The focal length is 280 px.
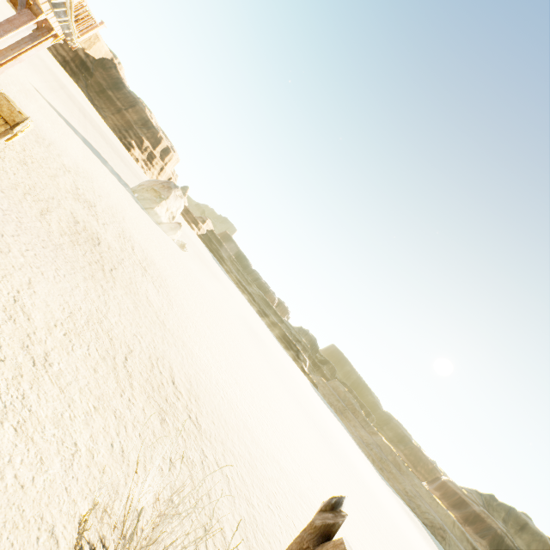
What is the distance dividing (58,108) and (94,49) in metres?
84.2

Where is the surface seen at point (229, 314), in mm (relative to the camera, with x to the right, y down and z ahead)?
(-4504, 3989, 27453)

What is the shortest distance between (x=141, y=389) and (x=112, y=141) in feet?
221

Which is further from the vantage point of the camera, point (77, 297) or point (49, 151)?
point (49, 151)

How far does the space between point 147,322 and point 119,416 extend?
3833 mm

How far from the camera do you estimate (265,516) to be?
620 cm

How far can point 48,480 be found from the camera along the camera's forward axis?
281 centimetres

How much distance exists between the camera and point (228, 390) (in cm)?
1009

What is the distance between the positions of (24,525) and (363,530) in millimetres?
16952

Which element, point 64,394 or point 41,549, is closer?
point 41,549

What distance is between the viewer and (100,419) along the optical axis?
3949mm

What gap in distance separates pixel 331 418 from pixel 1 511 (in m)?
69.1

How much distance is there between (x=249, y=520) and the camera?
5508 millimetres

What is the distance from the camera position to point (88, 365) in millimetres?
4504

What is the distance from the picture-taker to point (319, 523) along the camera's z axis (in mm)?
1682

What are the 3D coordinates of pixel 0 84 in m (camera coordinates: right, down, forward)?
(-11.53, -7.99, 11.55)

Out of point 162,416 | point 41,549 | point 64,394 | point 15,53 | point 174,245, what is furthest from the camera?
point 174,245

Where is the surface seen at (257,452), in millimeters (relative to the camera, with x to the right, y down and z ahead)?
(-539, 5425, 8406)

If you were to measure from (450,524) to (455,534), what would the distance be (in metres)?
1.82

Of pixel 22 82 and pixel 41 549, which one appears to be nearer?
pixel 41 549

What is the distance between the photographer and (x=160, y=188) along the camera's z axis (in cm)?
2725

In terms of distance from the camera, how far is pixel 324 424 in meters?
36.7

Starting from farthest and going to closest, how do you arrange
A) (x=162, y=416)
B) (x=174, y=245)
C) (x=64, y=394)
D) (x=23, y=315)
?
(x=174, y=245) > (x=162, y=416) > (x=23, y=315) > (x=64, y=394)
